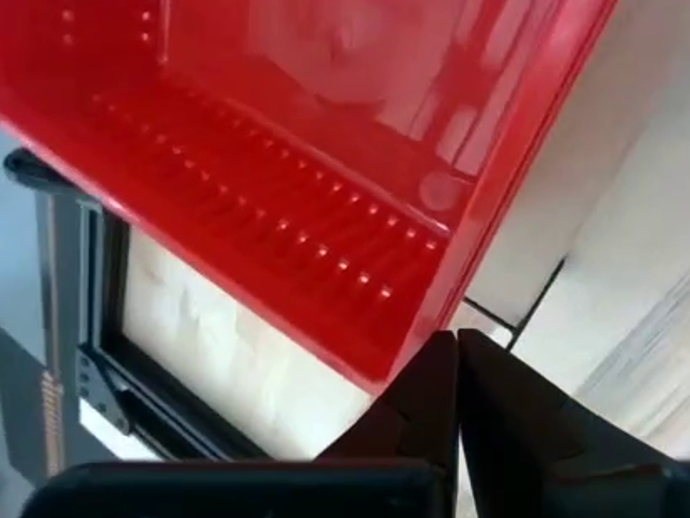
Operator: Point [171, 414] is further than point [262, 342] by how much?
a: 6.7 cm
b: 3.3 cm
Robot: a
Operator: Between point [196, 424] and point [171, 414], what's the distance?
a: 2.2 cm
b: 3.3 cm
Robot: a
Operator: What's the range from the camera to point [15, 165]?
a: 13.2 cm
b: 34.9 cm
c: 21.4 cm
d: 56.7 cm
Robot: b
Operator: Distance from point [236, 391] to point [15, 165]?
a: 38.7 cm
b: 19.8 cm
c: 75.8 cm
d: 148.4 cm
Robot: b
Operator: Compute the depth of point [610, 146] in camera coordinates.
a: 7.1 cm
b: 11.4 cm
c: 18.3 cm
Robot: c
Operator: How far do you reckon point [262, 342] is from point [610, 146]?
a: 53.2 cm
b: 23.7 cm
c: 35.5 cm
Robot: b
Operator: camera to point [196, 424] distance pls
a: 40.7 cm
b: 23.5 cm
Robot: a
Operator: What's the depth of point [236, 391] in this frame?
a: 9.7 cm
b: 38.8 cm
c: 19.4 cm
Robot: b
